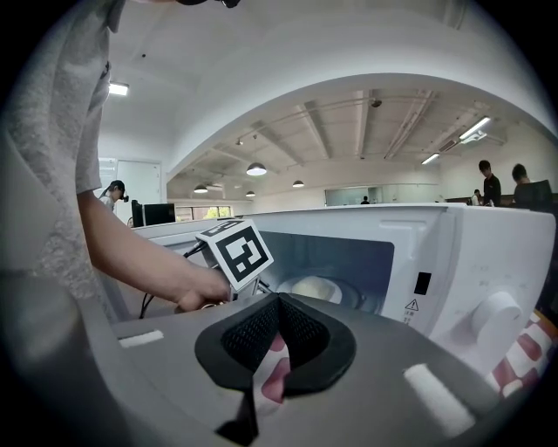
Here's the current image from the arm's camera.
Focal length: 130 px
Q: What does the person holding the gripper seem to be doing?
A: They seem to be using a microwave, either putting something in or taking it out.
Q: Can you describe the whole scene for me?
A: A dark gripper is in front of an open white microwave with a pale dish inside, and a person's arm reaches in from the left beside a black-and-white square marker. Behind it is a large, bright room with white walls, hanging ceiling lamps and a few people in the background.
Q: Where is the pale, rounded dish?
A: Inside the open microwave.
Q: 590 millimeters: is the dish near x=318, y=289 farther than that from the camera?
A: no
